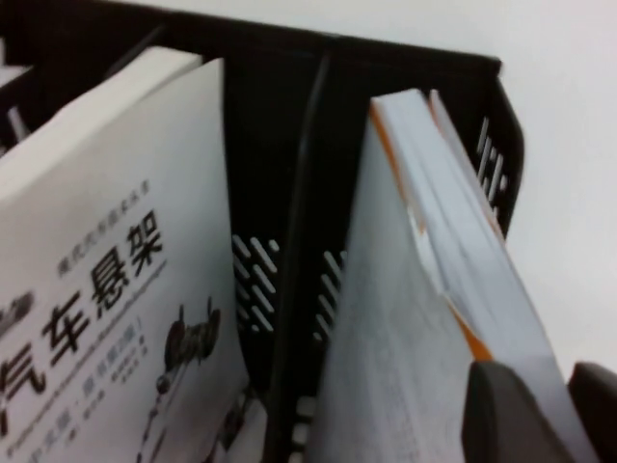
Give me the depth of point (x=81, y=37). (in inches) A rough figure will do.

Around 12 in

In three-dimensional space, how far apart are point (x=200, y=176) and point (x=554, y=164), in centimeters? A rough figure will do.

Around 19 cm

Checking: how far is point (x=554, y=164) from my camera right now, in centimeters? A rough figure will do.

Around 32 cm

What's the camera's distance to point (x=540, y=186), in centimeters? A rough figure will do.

Around 33 cm

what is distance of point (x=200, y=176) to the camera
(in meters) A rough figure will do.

Around 0.28 m

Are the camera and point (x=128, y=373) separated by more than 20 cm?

Yes

